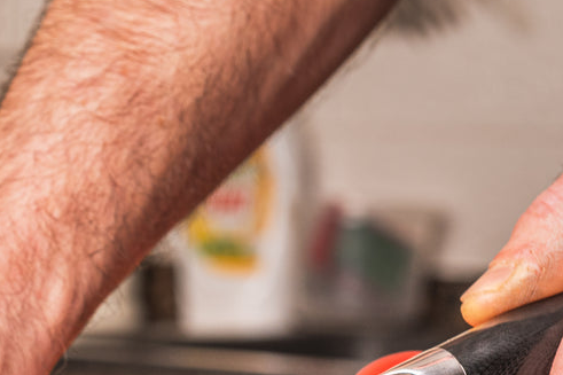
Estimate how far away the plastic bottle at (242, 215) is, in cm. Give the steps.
Edge pixels: (295, 119), (273, 335)
Real size ≈ 11.0 cm
Size in pixels = √((295 − 273)² + (335 − 119)²) = 217 px
Focal length ≈ 3030 px
Distance = focal length × real size ÷ size in pixels = 3030 × 11.0 ÷ 217 = 153.6 cm
